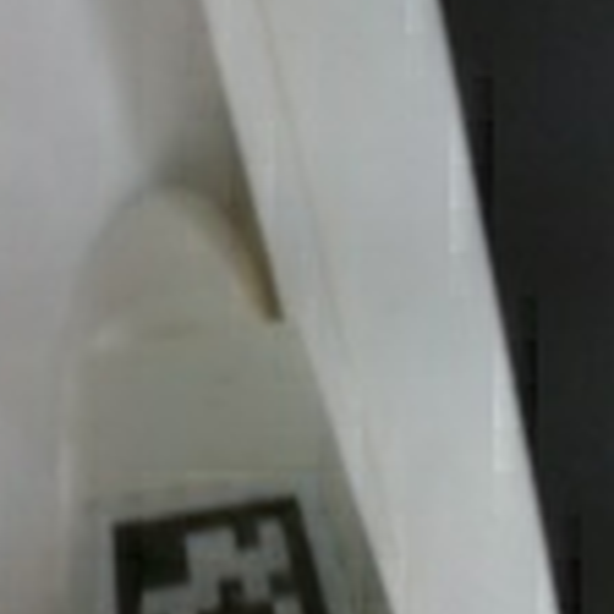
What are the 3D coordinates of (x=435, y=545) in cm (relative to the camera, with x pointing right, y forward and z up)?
(1.9, 13.1, -2.0)

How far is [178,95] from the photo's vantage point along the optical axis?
0.136 m

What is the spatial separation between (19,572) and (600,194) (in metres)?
0.107

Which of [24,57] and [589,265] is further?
[589,265]

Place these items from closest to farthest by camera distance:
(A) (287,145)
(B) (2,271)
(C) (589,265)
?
(A) (287,145), (B) (2,271), (C) (589,265)

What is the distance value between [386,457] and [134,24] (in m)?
0.053

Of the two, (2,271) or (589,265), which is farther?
(589,265)

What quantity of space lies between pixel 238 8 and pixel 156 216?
0.030 m

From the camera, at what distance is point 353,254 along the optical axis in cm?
11.9

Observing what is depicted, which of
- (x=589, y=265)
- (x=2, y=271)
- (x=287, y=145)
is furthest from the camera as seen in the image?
(x=589, y=265)

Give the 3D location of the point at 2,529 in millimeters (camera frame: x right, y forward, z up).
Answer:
(-53, 145, -22)

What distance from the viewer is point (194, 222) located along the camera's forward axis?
131 mm

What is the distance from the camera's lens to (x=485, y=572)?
0.438 feet

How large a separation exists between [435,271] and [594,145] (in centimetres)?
4.5

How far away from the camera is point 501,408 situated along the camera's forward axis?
0.128 metres

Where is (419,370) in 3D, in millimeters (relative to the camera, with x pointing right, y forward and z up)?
(16, 124, -5)

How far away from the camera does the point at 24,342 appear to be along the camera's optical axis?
0.456 ft

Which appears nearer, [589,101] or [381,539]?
[381,539]

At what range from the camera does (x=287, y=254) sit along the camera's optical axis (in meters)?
0.117

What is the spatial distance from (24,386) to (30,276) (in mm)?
11

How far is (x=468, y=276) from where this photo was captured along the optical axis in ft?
0.403

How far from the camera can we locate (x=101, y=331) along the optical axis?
133 mm
